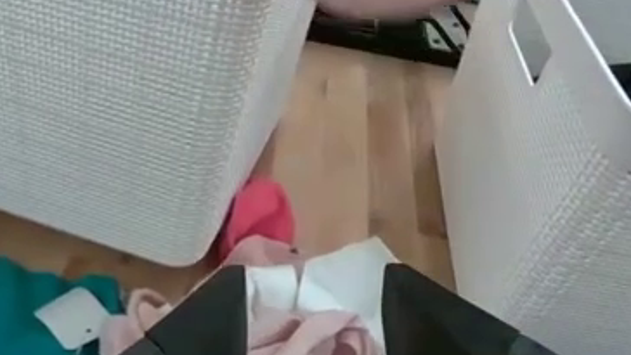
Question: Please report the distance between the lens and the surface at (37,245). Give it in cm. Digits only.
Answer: 38.8

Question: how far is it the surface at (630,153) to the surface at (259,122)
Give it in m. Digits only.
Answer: 0.214

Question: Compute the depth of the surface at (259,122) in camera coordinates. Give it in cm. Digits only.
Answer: 38.0

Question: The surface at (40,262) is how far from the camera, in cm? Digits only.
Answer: 37.9

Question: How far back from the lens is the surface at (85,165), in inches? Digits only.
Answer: 12.3

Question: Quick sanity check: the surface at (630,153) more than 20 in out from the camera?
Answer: no

